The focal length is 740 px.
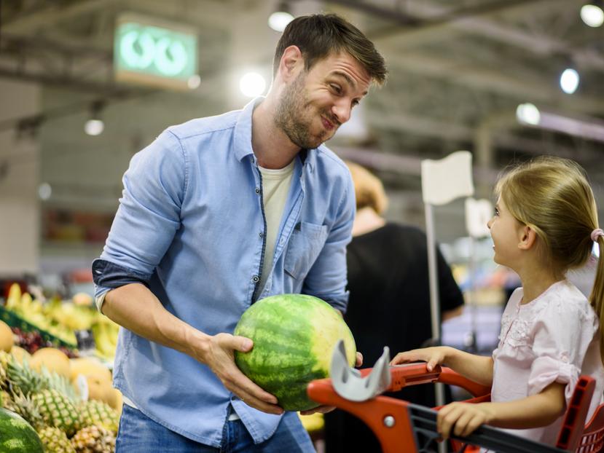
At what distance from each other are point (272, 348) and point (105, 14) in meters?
13.5

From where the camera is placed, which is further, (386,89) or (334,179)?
(386,89)

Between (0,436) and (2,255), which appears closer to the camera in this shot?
(0,436)

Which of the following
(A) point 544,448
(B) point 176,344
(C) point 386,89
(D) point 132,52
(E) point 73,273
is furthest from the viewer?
(C) point 386,89

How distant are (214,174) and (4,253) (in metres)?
14.3

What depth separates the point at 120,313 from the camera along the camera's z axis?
5.67 feet

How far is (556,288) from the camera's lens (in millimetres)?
1658

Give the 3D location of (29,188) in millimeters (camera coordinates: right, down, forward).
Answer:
(-5747, -807, 15728)

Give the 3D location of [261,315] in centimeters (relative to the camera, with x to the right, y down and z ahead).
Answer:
(-9, 19, 160)

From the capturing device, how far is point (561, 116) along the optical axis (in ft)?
32.5

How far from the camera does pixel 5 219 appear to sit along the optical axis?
50.0ft

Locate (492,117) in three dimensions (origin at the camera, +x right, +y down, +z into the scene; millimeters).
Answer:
(5305, -3039, 20766)

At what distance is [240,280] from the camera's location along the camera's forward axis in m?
1.83

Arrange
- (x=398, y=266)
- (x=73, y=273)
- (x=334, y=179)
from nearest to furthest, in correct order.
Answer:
(x=334, y=179), (x=398, y=266), (x=73, y=273)

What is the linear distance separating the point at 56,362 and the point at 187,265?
1.39 metres

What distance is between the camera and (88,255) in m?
19.7

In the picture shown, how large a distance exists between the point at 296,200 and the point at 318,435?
2.18 meters

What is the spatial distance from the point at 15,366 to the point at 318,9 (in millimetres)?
7211

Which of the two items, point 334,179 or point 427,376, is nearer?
point 427,376

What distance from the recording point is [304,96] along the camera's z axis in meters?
1.78

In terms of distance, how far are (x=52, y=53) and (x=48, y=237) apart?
5.59m

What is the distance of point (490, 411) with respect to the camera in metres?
1.34

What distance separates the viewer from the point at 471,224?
20.8 ft
